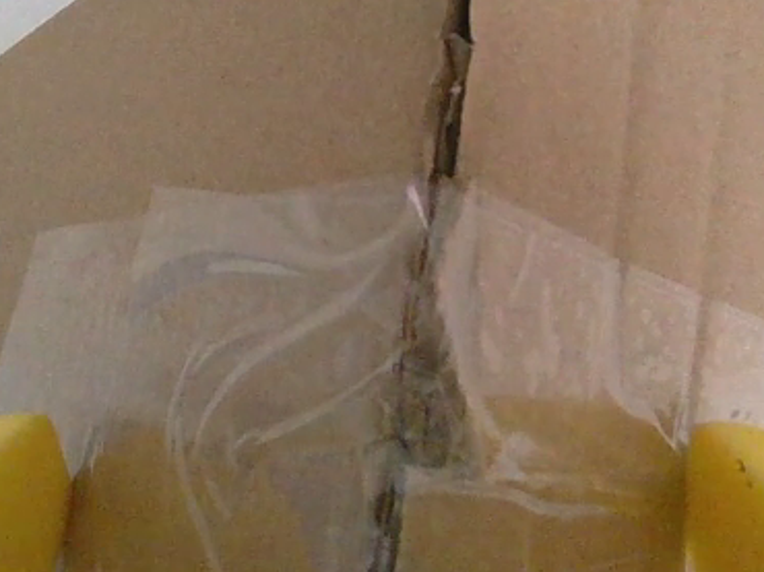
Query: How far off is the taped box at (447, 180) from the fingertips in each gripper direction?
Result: right by 7 mm / up by 41 mm / back by 6 mm
